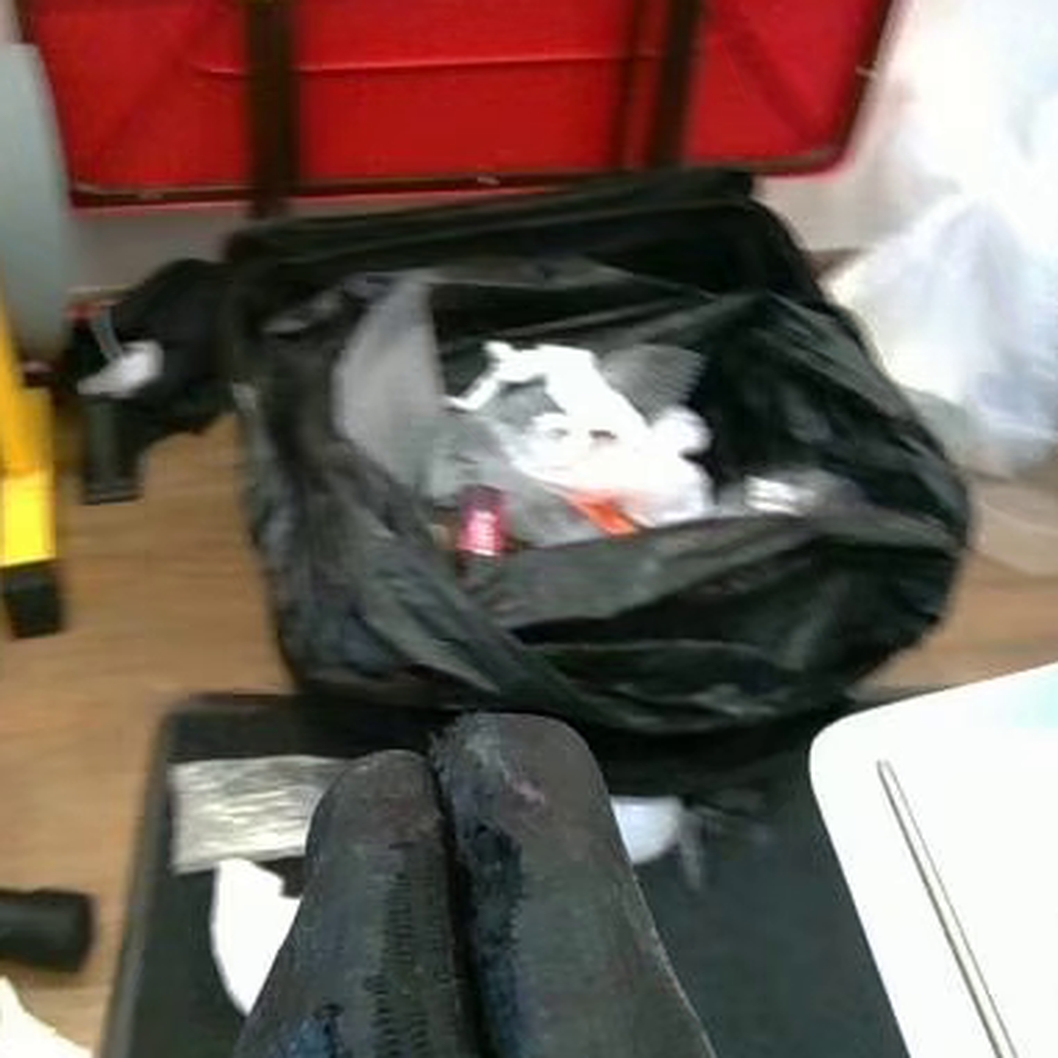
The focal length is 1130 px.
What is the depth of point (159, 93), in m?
1.095
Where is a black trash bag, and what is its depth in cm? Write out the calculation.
Position in the image: (728, 620)
Opposite edges: (248, 509), (919, 422)
Size in pixels = √((919 - 248)² + (509 - 422)²) = 677 px
Actual size ≈ 48.5 cm
Distance = focal length × actual size / size in pixels = 1130 × 48.5 / 677 = 81.0 cm
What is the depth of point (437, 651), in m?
0.699
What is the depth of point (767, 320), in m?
0.881
